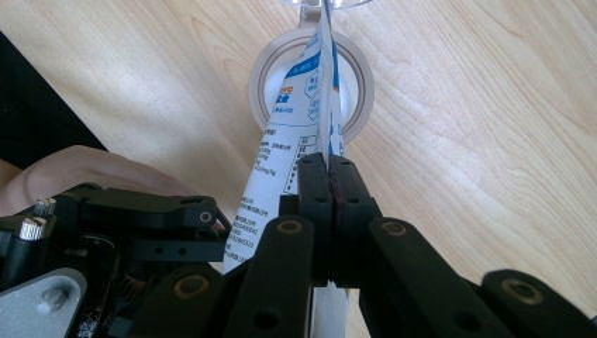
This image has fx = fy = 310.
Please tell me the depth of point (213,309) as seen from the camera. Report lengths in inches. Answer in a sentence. The distance between the lens and point (213,309) is 2.0 inches.
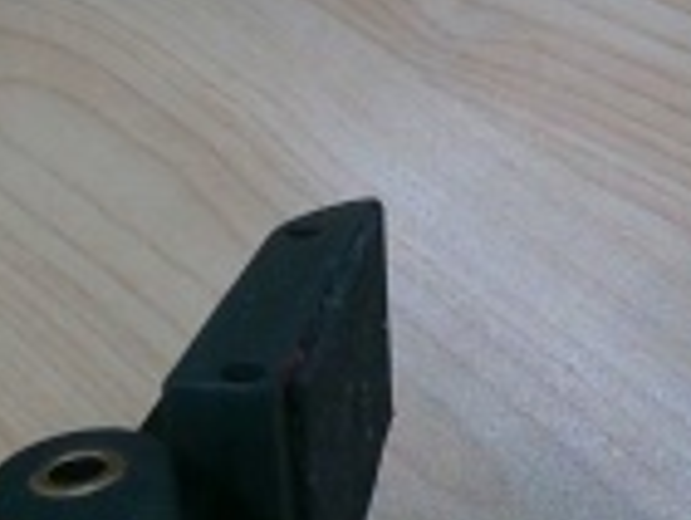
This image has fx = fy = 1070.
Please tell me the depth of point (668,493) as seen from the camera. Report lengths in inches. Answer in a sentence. The distance between the lens and point (668,493) is 4.9 inches.
